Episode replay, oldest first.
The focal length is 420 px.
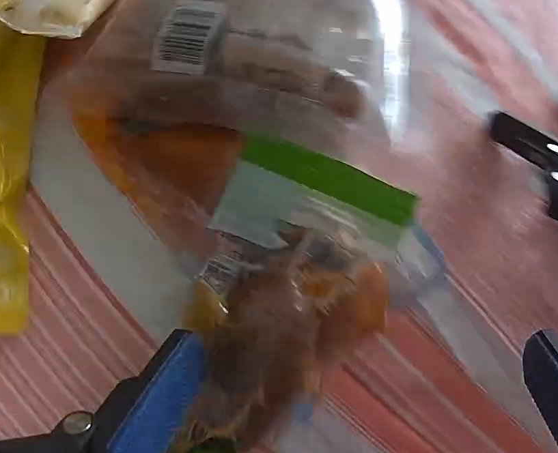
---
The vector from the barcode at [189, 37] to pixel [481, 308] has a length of 17.4 cm.
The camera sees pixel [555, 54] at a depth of 26.2 cm.
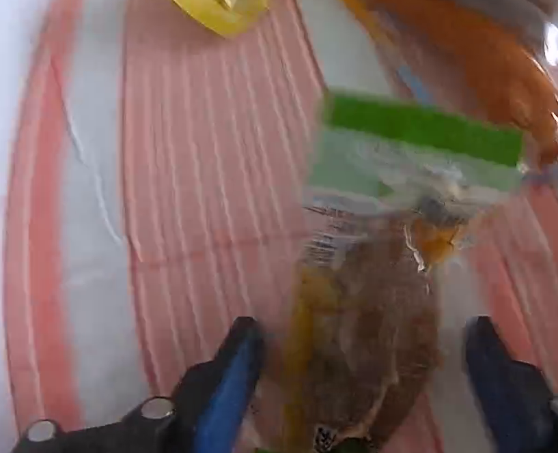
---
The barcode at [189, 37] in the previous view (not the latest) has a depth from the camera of 13.8 cm.
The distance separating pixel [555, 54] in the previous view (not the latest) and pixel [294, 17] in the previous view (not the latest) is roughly 25.0 cm.
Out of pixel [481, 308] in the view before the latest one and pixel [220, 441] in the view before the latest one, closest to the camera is pixel [220, 441] in the view before the latest one.
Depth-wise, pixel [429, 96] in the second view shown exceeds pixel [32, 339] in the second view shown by 2.8 cm.
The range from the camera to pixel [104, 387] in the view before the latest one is 13.5 cm.
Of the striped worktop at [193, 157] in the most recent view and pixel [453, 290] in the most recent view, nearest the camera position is pixel [453, 290] in the most recent view.
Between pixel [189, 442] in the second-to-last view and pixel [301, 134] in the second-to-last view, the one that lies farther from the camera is pixel [301, 134] in the second-to-last view.
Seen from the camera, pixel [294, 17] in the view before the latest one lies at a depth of 14.2 cm.
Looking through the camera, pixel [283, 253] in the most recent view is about 14.1 cm away.
